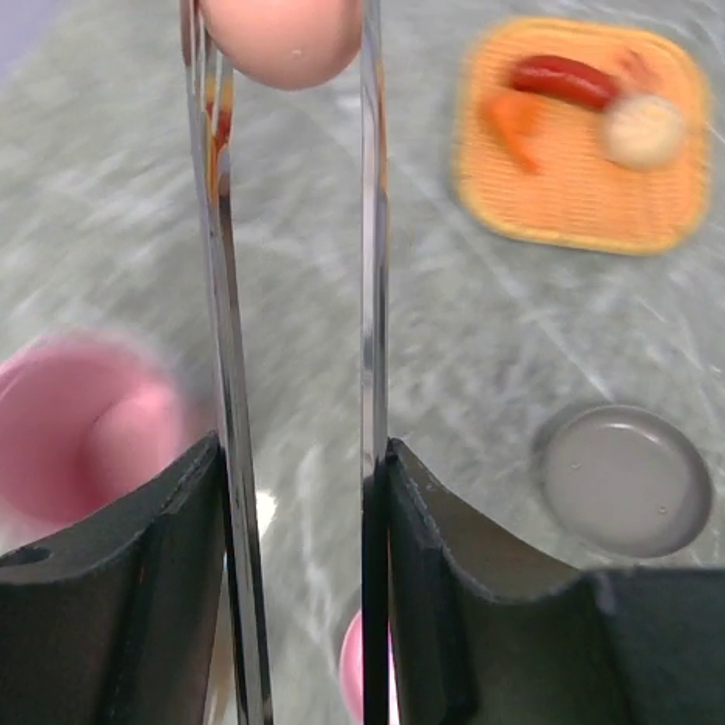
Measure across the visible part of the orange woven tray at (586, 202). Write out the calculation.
Real size ≈ 20.3 cm
Edges: (456, 121), (708, 149)
Size in the image = √((708 - 456)² + (149 - 121)²) = 254 px
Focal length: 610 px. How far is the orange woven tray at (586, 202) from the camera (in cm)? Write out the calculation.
Depth = focal length · real size / size in the image = 610 · 20.3 / 254 = 48.8 cm
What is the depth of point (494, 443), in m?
0.456
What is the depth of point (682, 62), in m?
0.498
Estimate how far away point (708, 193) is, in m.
0.498
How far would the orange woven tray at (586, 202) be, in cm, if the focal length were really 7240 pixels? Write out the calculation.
Depth = focal length · real size / size in the image = 7240 · 20.3 / 254 = 578.6 cm
